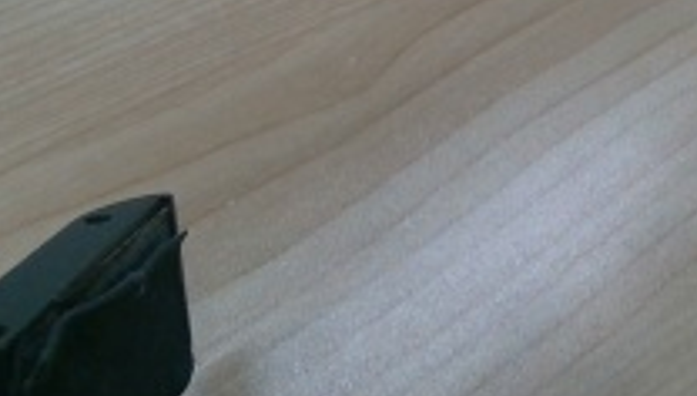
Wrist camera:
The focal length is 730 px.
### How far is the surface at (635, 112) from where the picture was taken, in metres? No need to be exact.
roughly 0.14m

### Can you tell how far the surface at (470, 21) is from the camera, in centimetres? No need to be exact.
roughly 16cm

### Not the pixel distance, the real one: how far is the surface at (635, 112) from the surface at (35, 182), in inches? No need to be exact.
roughly 4in

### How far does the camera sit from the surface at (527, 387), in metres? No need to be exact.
roughly 0.11m

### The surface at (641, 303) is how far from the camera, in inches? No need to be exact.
roughly 5in

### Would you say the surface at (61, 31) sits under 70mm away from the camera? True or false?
false

